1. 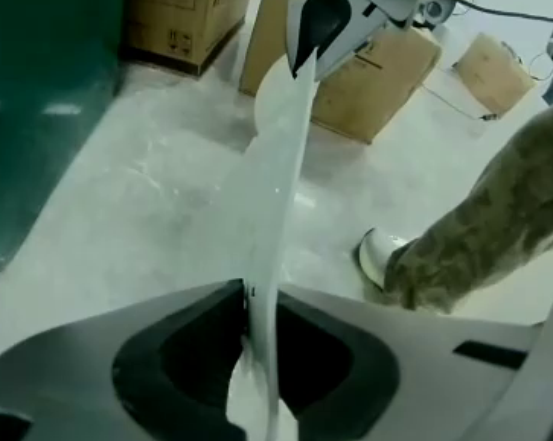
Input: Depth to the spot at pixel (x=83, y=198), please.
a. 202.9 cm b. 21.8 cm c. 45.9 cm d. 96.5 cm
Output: c.
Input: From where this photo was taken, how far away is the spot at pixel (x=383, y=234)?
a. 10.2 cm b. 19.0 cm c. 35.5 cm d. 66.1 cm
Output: d.
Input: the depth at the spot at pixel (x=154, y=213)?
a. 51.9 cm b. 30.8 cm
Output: a.
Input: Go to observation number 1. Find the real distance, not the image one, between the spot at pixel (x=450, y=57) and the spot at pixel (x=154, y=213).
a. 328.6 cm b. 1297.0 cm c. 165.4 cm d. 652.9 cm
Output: a.
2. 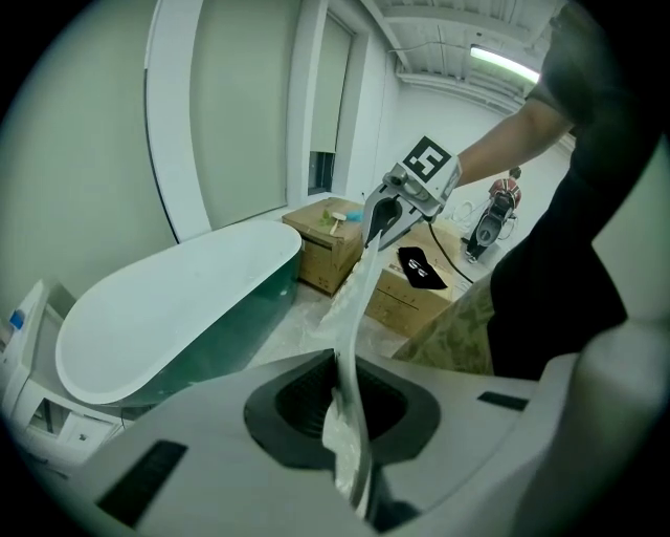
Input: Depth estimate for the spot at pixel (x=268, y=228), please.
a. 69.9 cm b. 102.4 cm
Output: b.
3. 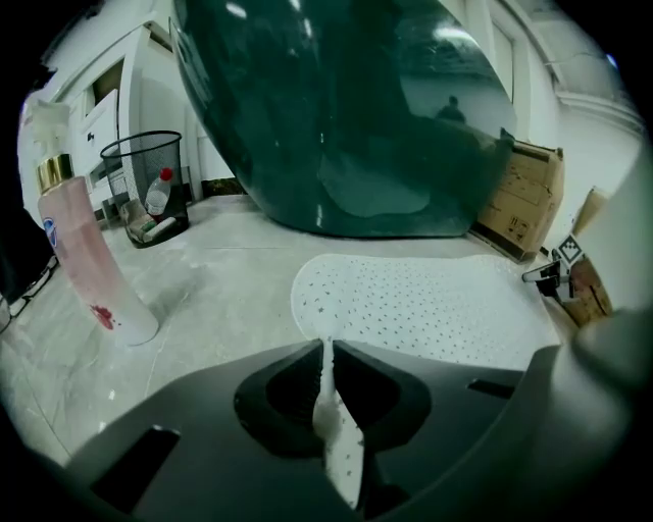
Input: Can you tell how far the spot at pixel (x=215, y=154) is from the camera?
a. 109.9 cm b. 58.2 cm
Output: b.
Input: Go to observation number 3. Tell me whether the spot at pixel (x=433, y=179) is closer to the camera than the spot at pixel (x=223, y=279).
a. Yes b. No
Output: b.
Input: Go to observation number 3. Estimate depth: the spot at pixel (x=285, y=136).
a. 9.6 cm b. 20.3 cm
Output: b.
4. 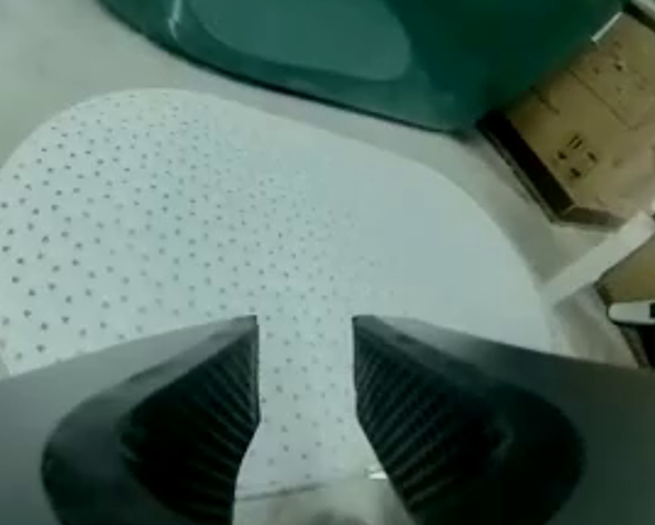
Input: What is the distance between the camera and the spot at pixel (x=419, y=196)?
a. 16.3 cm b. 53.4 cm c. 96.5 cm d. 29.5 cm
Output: b.
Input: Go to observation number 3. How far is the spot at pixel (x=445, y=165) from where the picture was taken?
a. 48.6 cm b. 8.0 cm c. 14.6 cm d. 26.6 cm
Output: d.
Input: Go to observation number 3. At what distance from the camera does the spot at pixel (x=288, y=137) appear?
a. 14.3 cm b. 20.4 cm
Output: b.
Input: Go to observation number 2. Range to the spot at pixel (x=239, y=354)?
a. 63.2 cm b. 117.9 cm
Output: a.
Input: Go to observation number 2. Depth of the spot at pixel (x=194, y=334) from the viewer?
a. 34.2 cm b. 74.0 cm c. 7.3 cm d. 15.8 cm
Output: a.
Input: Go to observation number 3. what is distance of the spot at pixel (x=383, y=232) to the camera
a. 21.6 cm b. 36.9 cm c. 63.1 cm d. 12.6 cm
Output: b.
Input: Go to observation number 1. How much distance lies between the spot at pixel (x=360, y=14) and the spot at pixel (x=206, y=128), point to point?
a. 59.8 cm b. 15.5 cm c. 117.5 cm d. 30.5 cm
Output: a.
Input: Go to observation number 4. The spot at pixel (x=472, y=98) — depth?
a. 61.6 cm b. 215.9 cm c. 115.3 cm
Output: a.
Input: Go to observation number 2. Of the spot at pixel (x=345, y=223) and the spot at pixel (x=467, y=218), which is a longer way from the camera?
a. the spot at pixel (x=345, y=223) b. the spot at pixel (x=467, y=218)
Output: b.
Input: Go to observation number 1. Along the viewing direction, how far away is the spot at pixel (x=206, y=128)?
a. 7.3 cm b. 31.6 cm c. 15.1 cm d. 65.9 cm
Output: d.
